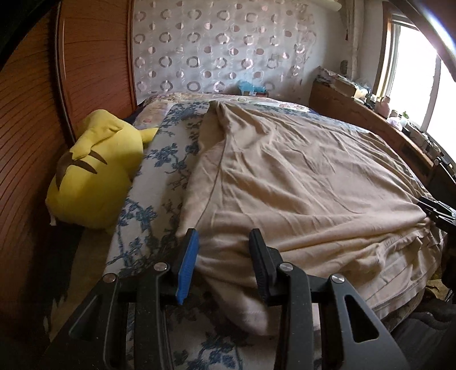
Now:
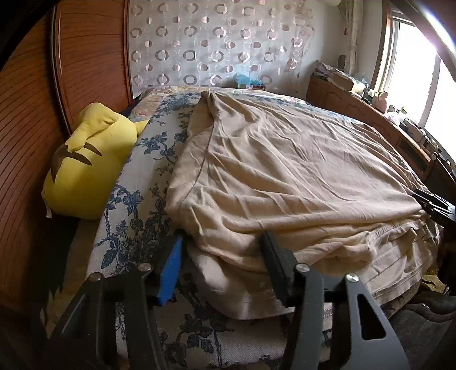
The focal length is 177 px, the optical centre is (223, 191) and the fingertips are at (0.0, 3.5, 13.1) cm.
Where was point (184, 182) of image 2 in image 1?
[198, 200]
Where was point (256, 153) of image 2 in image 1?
[269, 167]
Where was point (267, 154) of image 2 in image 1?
[280, 169]
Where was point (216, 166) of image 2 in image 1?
[229, 183]
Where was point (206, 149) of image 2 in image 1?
[219, 164]
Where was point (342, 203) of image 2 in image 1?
[352, 216]
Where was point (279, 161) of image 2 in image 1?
[291, 175]
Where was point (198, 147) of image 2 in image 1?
[211, 163]
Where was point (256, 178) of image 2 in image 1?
[271, 193]
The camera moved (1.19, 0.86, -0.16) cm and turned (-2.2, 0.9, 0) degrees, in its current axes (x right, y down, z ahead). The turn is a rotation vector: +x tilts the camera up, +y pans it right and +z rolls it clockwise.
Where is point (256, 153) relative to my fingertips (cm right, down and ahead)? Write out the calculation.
Match in image 1: (269, 167)
Lens distortion: too large to triangulate
Estimated depth ≈ 18.1 cm
Right of the camera ≈ 3.4 cm
Down from the camera ≈ -4.1 cm
Offset = (right, down, depth) - fingertips = (3.4, -4.1, 18.1) - (0.0, 3.5, 13.1) = (3.4, -7.6, 5.0) cm
Between the fingers? no
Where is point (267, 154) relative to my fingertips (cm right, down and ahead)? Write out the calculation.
Match in image 1: (280, 169)
Lens distortion: too large to triangulate
Estimated depth ≈ 17.8 cm
Right of the camera ≈ 4.6 cm
Down from the camera ≈ -3.8 cm
Offset = (right, down, depth) - fingertips = (4.6, -3.8, 17.8) - (0.0, 3.5, 13.1) = (4.6, -7.3, 4.7) cm
Between the fingers? no
